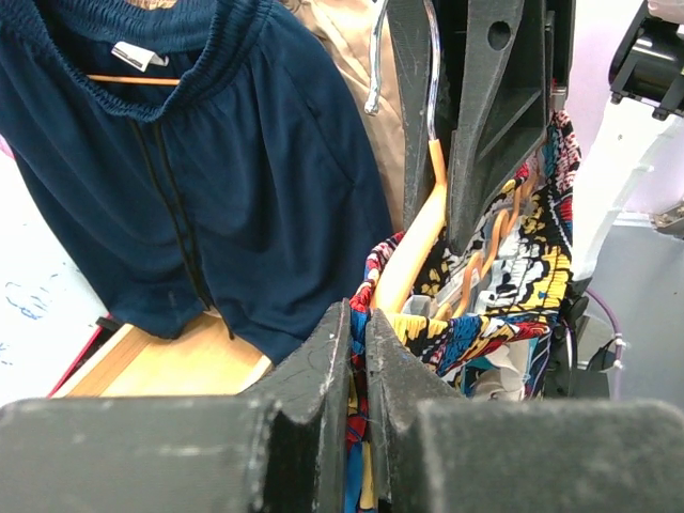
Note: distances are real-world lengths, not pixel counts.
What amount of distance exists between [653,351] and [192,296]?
0.640 meters

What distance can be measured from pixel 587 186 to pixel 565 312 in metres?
0.148

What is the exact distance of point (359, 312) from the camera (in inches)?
5.67

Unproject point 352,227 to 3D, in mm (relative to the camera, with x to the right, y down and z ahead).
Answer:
(12, -34, 533)

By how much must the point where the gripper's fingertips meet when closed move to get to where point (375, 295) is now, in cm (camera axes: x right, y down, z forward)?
(0.7, -0.6, 1.0)

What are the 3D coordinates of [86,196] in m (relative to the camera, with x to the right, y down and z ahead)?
(-0.306, -0.072, 0.565)

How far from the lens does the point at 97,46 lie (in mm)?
447

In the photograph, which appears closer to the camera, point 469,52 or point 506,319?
point 469,52

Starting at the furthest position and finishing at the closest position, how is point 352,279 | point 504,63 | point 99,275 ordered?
point 99,275 → point 352,279 → point 504,63

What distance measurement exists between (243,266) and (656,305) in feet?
1.935

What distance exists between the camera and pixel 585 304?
525mm

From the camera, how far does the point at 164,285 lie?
67.1cm

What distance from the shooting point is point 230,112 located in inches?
17.68

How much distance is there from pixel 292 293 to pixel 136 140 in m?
0.258

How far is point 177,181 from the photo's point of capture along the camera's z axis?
52.8 cm

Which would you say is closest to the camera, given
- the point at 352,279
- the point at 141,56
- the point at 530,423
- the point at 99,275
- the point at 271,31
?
the point at 530,423

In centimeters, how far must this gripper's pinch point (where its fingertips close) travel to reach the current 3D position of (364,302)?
0.7

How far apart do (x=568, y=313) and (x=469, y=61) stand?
0.442 metres

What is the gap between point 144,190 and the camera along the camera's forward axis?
547 mm

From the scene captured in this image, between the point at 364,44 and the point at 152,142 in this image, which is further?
the point at 152,142

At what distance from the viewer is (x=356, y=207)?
0.514m

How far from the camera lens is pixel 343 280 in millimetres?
593

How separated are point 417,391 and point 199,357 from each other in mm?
651

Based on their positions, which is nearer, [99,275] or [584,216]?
[584,216]

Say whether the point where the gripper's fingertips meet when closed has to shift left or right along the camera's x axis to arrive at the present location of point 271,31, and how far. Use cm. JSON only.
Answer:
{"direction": "left", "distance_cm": 6.3}

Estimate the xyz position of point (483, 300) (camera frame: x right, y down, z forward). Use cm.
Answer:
(9.7, 3.0, 31.0)

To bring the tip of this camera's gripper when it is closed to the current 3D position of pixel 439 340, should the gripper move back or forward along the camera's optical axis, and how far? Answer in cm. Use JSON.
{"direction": "forward", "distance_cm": 3.0}
